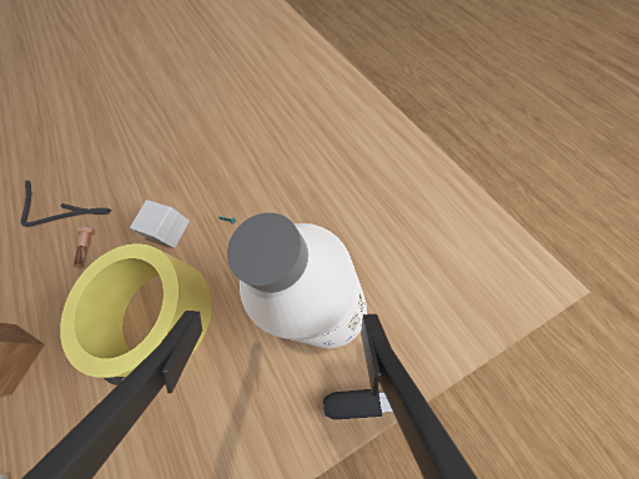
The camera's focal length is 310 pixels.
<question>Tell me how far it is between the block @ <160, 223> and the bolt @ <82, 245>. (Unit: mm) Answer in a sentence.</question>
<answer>A straight line from the block @ <160, 223> to the bolt @ <82, 245> would be 107 mm long.</answer>
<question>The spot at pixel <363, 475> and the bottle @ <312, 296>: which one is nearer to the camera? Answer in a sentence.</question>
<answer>Of the spot at pixel <363, 475> and the bottle @ <312, 296>, the lower depth value goes to the bottle @ <312, 296>.</answer>
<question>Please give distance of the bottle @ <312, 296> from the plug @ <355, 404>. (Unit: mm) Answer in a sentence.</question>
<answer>The actual distance between the bottle @ <312, 296> and the plug @ <355, 404> is close to 118 mm.</answer>
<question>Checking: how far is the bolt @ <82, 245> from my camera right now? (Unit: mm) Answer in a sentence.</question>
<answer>Looking through the camera, the bolt @ <82, 245> is about 320 mm away.</answer>
